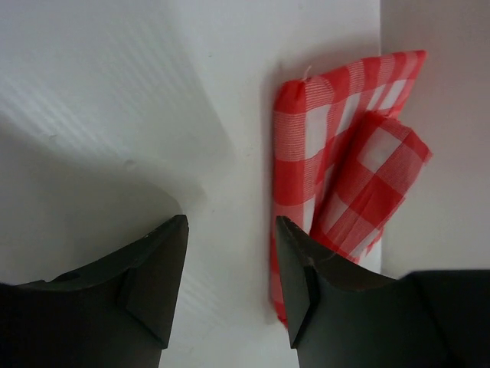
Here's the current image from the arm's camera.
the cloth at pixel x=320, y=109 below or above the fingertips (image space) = above
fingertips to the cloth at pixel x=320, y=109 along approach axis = 7.5 centimeters
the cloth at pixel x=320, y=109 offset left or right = 5.2 centimeters to the right
